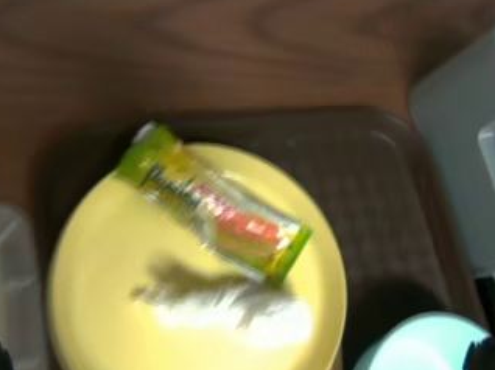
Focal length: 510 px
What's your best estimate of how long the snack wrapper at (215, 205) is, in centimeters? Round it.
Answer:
About 13 cm.
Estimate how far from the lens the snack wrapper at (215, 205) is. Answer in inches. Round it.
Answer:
About 13 in.
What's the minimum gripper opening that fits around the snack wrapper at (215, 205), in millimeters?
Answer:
About 42 mm.
